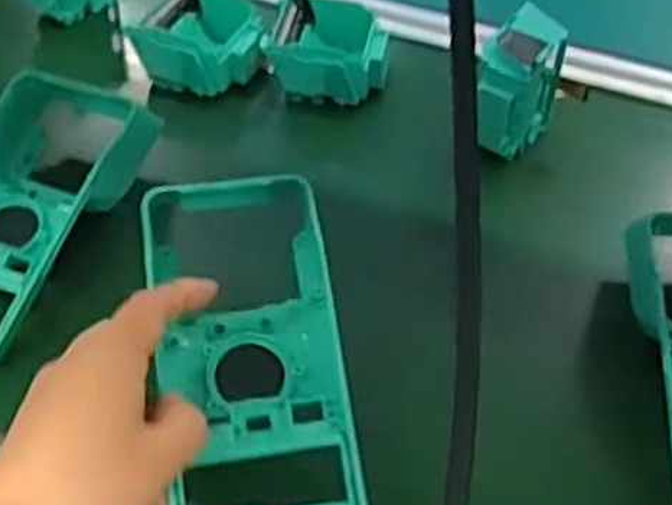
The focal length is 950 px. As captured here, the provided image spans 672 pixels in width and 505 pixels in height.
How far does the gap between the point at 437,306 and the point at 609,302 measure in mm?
97

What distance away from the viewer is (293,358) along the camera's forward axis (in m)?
0.439

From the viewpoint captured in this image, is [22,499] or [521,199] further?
[521,199]

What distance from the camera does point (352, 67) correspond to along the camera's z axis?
25.14 inches

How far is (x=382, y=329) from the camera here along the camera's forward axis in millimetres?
500

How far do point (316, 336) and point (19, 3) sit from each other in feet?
1.365

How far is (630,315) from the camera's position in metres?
0.519

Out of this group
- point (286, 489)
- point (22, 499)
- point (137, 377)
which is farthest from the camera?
point (286, 489)

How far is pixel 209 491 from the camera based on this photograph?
411mm

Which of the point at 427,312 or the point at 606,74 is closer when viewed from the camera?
the point at 427,312

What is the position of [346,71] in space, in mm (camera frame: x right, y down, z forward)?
(7, -121, 638)

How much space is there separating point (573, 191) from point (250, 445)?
30.1cm

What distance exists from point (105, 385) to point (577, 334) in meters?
0.267

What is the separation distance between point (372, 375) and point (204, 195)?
123 millimetres

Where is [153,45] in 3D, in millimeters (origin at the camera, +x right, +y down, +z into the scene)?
(-119, -135, 633)

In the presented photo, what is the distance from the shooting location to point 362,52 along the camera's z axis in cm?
64.7

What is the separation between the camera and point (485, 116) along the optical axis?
0.584m

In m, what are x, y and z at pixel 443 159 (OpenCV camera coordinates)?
(0.068, -0.059, 0.606)

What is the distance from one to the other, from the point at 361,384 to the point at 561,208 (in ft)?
0.606

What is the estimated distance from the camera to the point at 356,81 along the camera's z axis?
643 millimetres

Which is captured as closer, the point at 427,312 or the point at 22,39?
the point at 427,312

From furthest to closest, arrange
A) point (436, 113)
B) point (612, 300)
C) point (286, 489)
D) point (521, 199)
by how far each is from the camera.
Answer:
1. point (436, 113)
2. point (521, 199)
3. point (612, 300)
4. point (286, 489)

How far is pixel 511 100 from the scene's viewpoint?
57.6 centimetres
